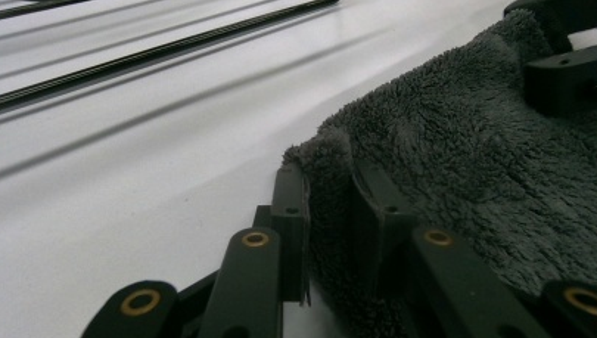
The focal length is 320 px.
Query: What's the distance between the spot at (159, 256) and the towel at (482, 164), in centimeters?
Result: 11.2 cm
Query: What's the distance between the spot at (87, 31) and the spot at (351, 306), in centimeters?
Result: 14.5 cm
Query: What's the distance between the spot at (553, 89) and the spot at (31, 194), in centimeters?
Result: 17.8 cm
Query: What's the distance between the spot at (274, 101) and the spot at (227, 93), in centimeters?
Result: 1.9 cm
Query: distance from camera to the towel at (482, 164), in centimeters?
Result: 11.1 cm
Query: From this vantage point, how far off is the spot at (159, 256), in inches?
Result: 3.9 in
